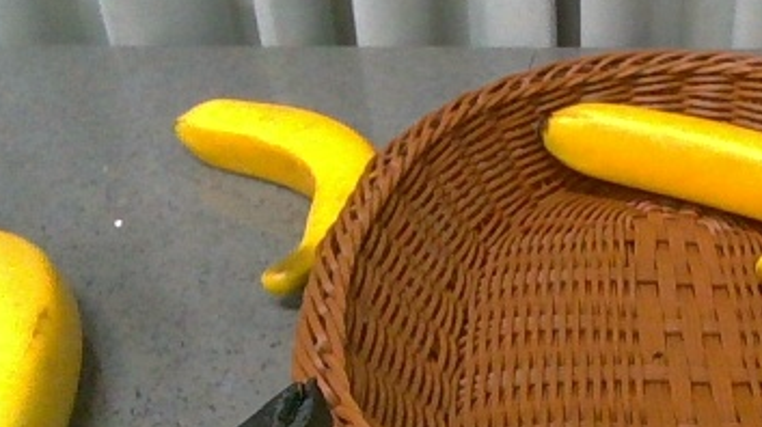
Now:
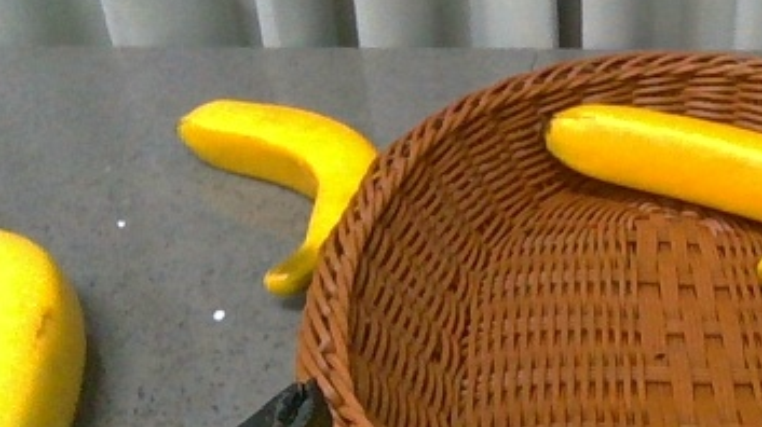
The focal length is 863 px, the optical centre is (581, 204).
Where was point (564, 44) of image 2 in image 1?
[562, 42]
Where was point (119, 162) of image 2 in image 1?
[116, 162]
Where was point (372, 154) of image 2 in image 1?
[369, 152]
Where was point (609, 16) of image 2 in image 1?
[607, 15]
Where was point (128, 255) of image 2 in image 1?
[125, 254]
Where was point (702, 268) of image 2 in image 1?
[701, 267]
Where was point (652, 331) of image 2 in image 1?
[651, 330]
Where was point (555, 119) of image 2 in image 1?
[553, 118]
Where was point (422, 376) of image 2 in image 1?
[419, 375]
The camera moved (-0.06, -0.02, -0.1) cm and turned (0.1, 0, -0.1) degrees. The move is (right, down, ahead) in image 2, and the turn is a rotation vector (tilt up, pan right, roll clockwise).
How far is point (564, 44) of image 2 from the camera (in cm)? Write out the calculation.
In image 1: (562, 42)
Lens distortion: small
Corrected for the turn = (562, 42) rotated by (-0.1, 0, 0.1) degrees = (562, 44)
Disparity in x = 562 - 564 = -2 px, too small to triangulate
Depth by eye ≈ 68.8 cm
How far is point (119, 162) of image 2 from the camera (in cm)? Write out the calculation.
In image 1: (116, 162)
Lens distortion: small
Corrected for the turn = (116, 162) rotated by (-0.1, 0, 0.1) degrees = (116, 163)
Disparity in x = 116 - 119 = -3 px, too small to triangulate
Depth by eye ≈ 49.5 cm
